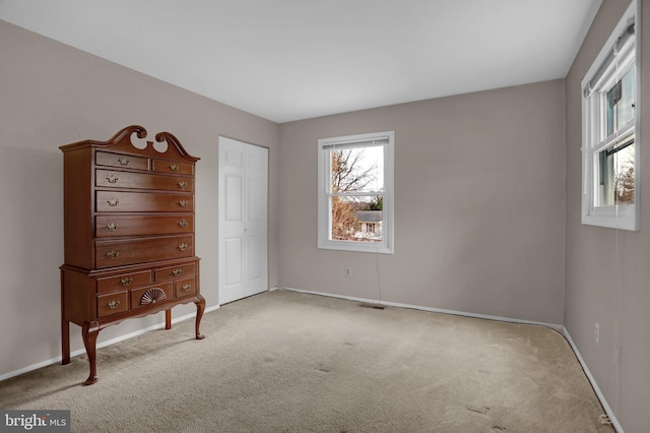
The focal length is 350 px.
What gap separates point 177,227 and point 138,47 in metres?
1.47

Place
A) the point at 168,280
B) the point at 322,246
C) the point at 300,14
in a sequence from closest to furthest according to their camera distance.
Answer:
1. the point at 300,14
2. the point at 168,280
3. the point at 322,246

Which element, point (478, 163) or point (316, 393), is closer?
point (316, 393)

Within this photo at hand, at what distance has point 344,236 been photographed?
4.74 m

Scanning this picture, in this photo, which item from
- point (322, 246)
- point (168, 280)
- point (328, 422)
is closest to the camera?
point (328, 422)

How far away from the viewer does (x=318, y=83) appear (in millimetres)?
3598

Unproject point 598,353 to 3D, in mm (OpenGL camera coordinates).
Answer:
(1749, -873, -2244)

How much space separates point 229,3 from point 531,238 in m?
3.40

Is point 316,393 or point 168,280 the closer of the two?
point 316,393

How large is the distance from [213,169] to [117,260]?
5.75 ft

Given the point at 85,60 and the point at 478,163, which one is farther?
the point at 478,163

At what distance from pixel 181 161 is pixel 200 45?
0.95 meters

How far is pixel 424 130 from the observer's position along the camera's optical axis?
4098mm

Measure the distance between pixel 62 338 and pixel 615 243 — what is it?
3.75 metres

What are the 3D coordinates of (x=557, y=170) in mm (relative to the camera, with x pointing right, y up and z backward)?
(2279, 454, -3449)

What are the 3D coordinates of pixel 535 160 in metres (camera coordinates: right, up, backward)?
(2.12, 0.57, -3.54)

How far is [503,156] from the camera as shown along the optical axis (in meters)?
3.68

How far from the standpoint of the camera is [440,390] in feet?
7.45

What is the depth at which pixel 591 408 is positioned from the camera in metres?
2.06

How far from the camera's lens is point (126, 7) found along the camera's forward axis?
89.4 inches

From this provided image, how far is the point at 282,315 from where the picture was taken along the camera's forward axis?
3.88 metres

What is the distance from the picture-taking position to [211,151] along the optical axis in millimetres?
4035

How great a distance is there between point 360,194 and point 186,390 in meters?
3.04
